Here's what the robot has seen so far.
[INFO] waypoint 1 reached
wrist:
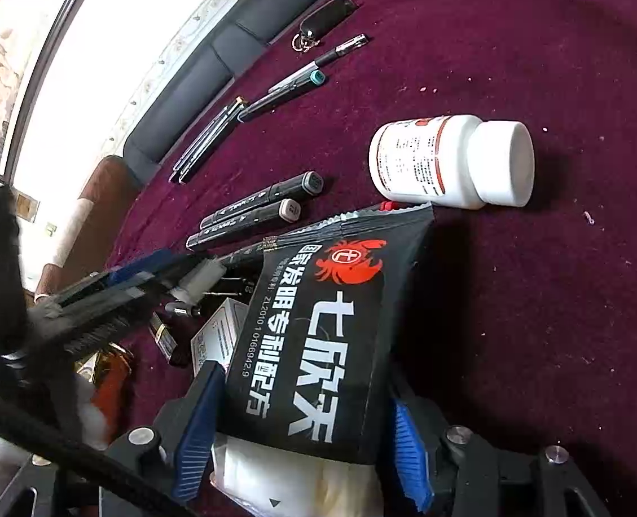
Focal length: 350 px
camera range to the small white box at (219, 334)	14.7 centimetres
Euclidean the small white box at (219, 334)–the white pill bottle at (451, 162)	11.7 centimetres
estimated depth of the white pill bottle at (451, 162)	11.2 centimetres
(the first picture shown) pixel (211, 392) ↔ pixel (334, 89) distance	26.0 centimetres
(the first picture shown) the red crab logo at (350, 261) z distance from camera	11.5 centimetres
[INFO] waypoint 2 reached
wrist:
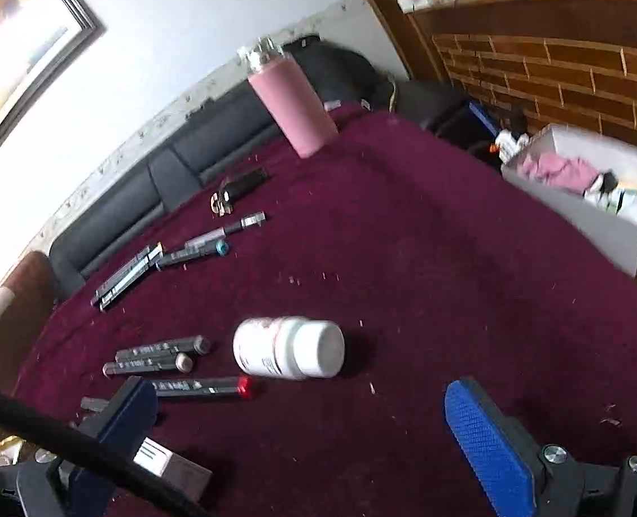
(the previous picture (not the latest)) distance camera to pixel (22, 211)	186.3 centimetres
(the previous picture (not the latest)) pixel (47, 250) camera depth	220.4 centimetres
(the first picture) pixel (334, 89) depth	27.4 centimetres
